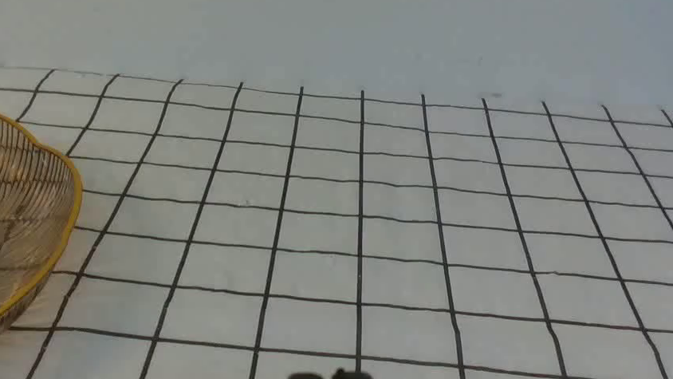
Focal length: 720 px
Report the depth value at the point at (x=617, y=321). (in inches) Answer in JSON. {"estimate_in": 15.7}
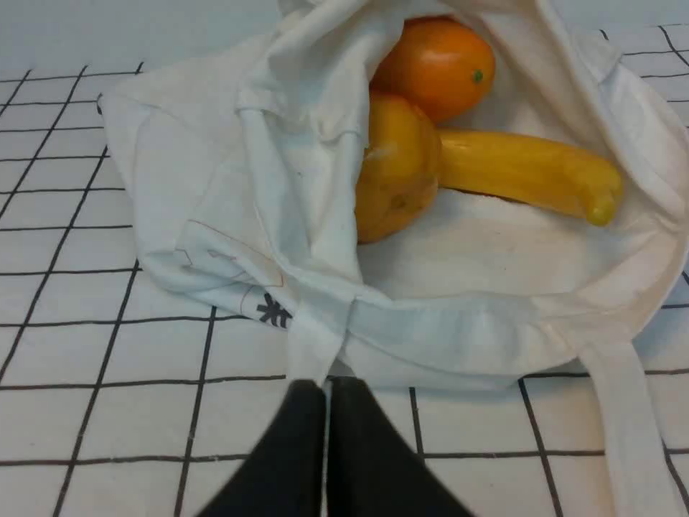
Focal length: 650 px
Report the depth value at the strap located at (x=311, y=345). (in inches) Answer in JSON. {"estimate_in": 11.2}
